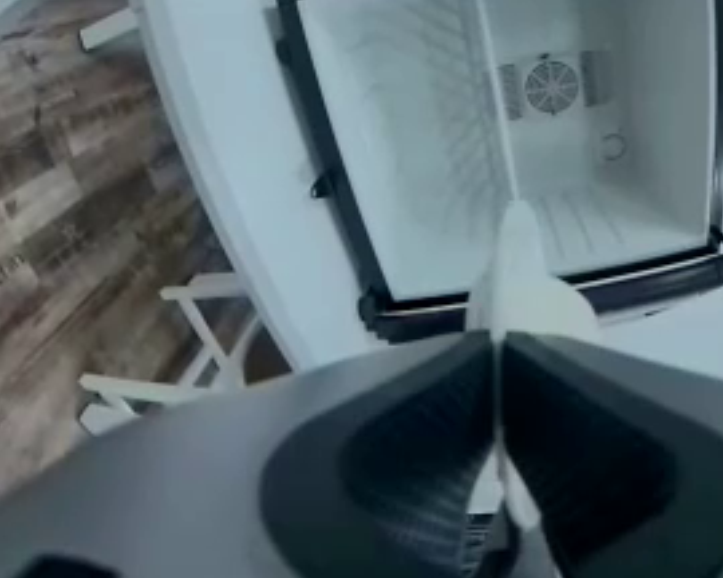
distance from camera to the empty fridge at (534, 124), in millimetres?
Roughly 531 millimetres.
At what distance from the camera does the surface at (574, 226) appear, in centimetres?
50.2 centimetres.
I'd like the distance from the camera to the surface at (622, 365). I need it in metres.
About 0.083 metres from the camera.
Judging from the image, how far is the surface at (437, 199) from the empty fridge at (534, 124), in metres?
That's roughly 0.203 metres.
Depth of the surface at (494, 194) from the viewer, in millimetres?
I'd say 621 millimetres.
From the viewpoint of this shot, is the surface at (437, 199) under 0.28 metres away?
no
